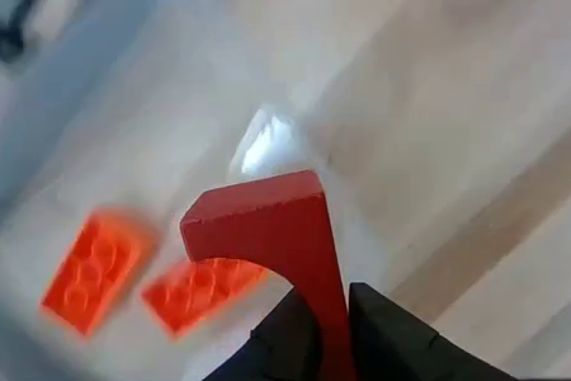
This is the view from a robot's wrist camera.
If the arm picks up the red block at 256,221 and sets it down on the orange block at 113,247, is its sideways motion in the image rightward?
No.

If pixel size alone were used to judge real size, would that method underestimate or overestimate the orange block at 113,247 relative to the red block at 256,221?
Underestimate.

With the gripper at the image centre, which of its sides is less likely to bump the orange block at 113,247, left or right?
Right.

